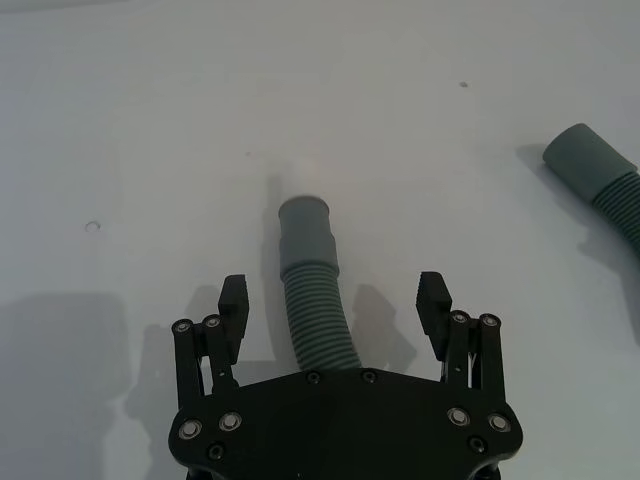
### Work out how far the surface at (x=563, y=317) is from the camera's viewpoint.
~19.2 centimeters

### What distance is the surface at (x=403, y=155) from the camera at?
~23.7 centimeters

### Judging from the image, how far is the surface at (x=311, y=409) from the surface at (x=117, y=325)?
~12.4 centimeters

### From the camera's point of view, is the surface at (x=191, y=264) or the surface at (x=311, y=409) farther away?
the surface at (x=191, y=264)

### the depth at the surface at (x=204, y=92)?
~25.9 centimeters

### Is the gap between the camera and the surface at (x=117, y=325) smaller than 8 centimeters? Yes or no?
no

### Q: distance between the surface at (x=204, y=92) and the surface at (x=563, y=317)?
~24.8 centimeters

